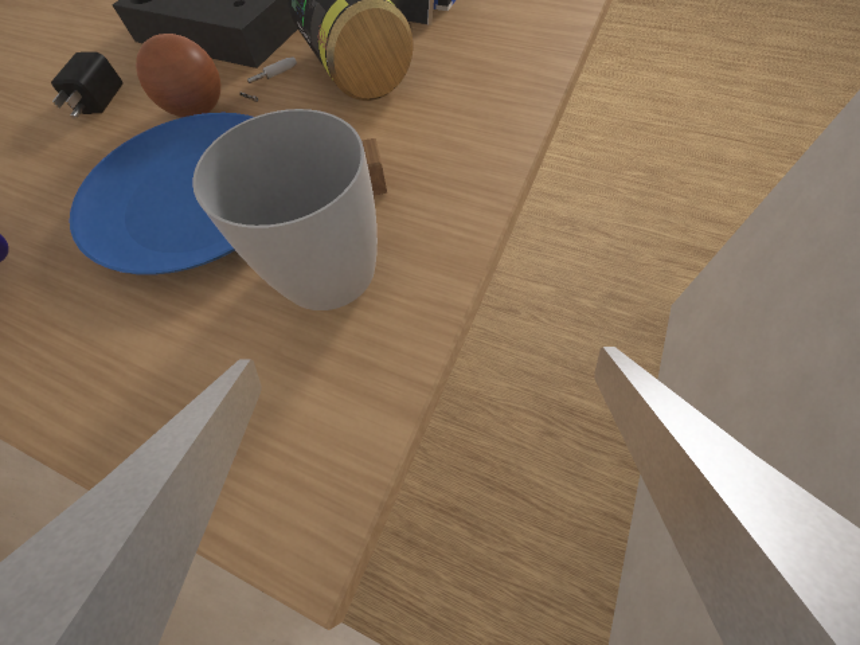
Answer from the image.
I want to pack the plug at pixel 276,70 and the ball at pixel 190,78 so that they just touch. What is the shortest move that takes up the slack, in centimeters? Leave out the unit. 2.7
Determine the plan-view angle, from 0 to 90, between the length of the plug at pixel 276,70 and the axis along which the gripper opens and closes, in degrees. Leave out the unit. 35
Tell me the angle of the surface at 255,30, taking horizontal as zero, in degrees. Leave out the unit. 90
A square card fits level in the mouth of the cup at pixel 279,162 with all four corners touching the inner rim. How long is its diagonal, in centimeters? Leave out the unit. 8.0
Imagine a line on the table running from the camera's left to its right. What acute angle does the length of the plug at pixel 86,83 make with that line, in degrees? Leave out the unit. 86
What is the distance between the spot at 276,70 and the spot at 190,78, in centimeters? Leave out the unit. 8.7
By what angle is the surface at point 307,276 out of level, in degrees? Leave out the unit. 85
